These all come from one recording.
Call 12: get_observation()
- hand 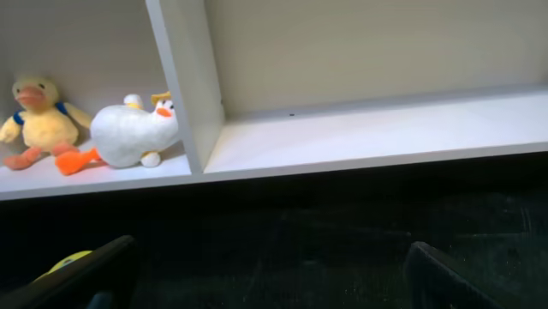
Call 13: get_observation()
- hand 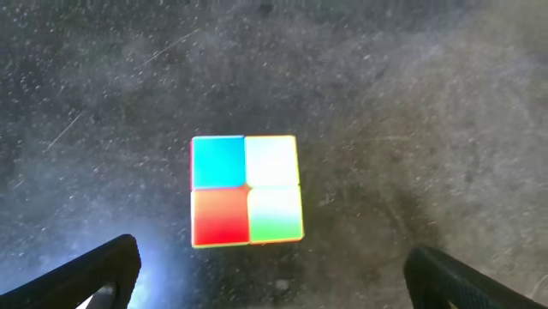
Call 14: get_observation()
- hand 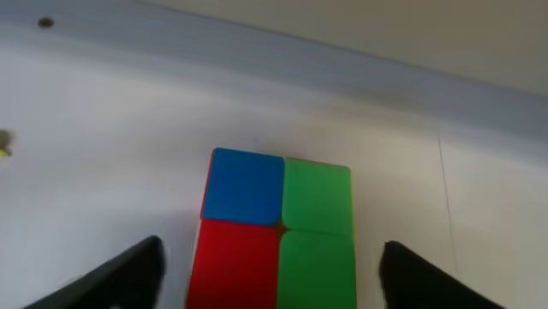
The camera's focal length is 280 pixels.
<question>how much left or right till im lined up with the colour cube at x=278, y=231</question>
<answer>Measured sideways from the fingers, the position of the colour cube at x=278, y=231 is 0.2 centimetres to the right.</answer>
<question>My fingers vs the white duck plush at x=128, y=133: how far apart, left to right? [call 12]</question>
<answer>Lining my fingers up with the white duck plush at x=128, y=133 takes a sideways move of 17.1 centimetres to the left.</answer>
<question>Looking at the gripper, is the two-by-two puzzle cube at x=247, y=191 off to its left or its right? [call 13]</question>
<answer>Relative to the gripper, the two-by-two puzzle cube at x=247, y=191 is on the left.</answer>
